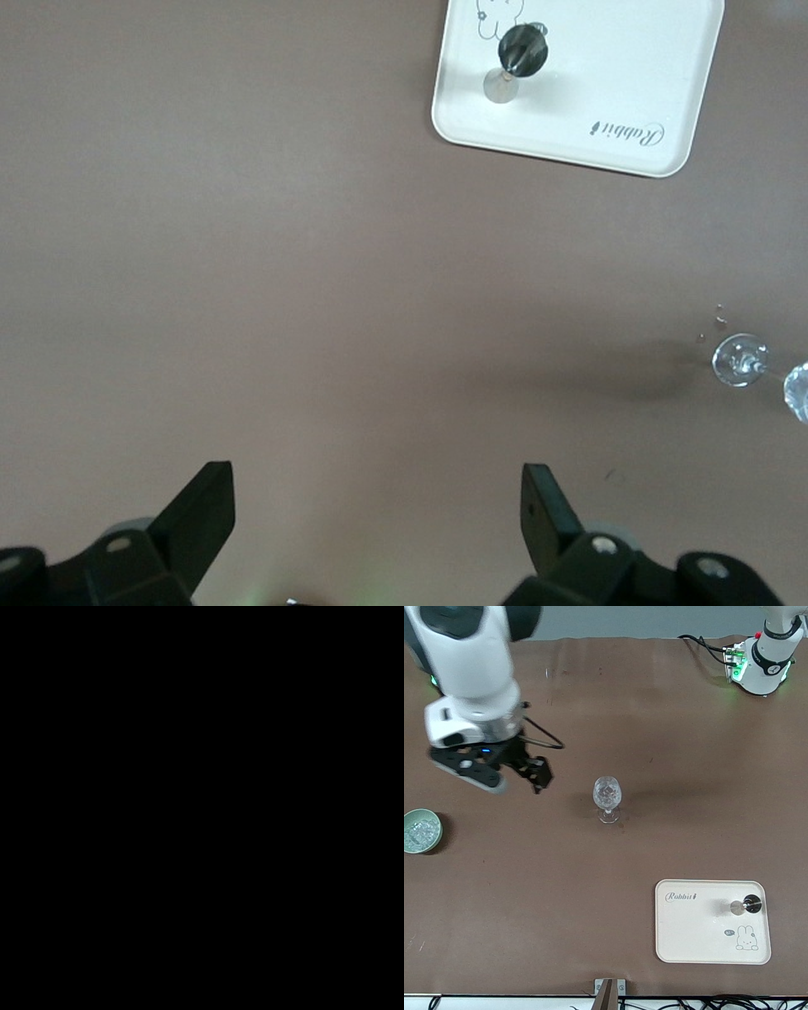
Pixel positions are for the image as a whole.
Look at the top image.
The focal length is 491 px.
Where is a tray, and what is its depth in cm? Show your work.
Location: (606, 89)
Edges: (441, 48), (703, 91)
Apparent size = sqrt((703 - 441)**2 + (91 - 48)**2) = 266 px
Real size ~ 31.0 cm
Distance = focal length * real size / apparent size = 491 * 31.0 / 266 = 57.2 cm
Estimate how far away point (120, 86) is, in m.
0.565
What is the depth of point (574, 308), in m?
0.610
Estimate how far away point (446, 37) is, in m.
0.556
